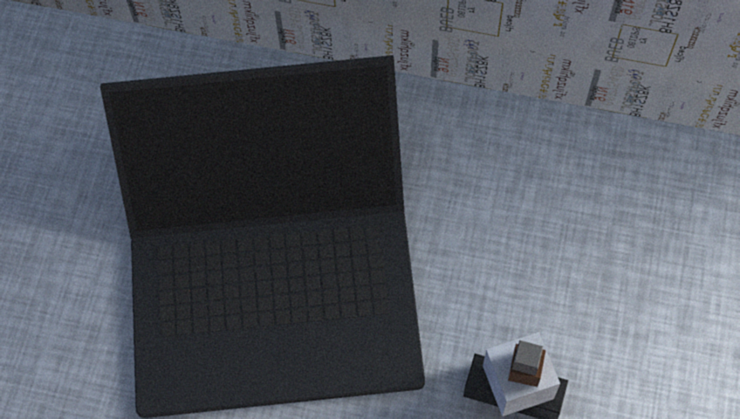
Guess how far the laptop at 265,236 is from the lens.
Roughly 1.5 m.

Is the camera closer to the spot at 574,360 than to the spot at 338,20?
Yes.

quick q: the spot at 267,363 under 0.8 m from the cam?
No.

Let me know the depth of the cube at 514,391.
Roughly 1.3 m.

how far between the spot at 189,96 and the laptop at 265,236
Roughly 0.2 m.

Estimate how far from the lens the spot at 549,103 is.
Roughly 1.6 m.

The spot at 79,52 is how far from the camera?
Roughly 1.6 m.

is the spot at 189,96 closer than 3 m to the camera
Yes.

